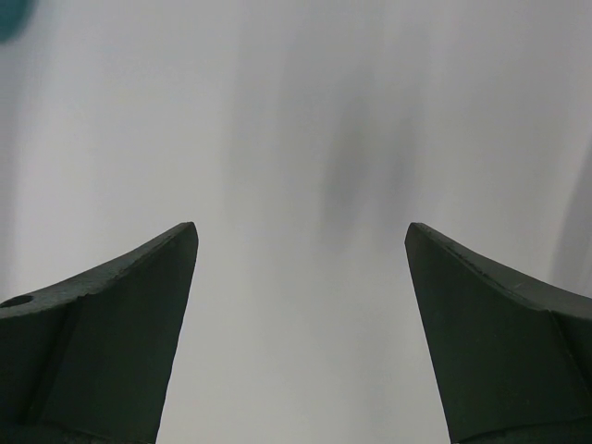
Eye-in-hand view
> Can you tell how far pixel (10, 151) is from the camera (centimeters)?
Around 43.1 cm.
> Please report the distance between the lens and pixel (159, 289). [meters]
About 0.107 m.
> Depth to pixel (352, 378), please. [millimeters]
It's about 315 mm away.
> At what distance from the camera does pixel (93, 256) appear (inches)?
Approximately 15.7 in.
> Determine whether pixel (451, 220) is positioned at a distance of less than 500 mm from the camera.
Yep.
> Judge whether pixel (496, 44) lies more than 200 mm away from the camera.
Yep.
